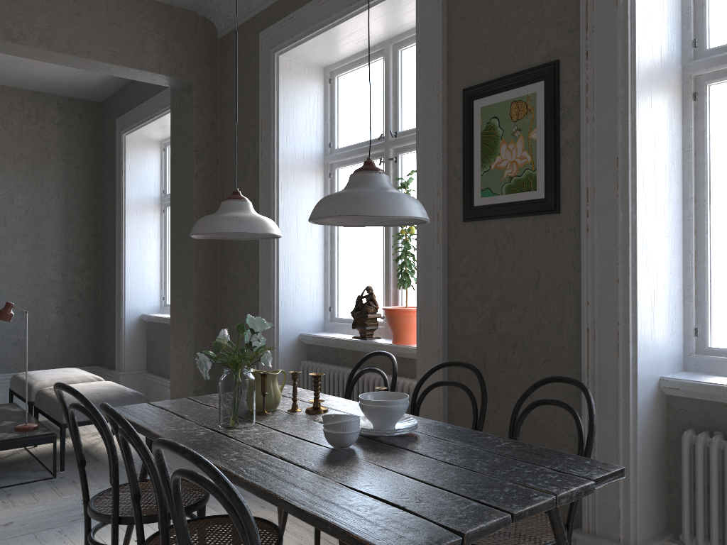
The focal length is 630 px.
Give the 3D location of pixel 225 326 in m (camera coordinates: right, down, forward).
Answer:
(-1.26, 0.41, 4.78)

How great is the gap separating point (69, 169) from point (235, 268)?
11.6ft

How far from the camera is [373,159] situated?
13.3ft

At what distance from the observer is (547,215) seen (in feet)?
8.43

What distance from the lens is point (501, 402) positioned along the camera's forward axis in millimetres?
2748

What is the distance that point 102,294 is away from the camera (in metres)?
7.12

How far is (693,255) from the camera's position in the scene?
2.50 meters

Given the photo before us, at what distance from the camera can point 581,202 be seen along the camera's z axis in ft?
7.91

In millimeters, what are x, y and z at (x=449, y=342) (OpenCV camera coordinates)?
(278, 333, 2992)

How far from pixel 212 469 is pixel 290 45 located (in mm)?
3322

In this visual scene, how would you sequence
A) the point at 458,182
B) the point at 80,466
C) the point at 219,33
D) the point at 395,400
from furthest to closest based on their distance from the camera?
the point at 219,33 > the point at 458,182 > the point at 80,466 > the point at 395,400

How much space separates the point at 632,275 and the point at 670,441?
67 centimetres

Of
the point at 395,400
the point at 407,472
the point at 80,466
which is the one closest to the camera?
the point at 407,472

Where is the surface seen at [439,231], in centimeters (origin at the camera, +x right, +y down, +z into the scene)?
(23, -19, 299)

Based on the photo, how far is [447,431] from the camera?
226cm

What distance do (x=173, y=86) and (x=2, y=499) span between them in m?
3.08

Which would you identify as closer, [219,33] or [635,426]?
[635,426]

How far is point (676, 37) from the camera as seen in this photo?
8.18 ft

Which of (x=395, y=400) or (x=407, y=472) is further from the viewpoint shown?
(x=395, y=400)

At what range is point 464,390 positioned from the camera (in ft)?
8.64

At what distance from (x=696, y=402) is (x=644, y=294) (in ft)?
1.46

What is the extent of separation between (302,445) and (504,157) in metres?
1.48

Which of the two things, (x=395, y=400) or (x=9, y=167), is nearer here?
(x=395, y=400)
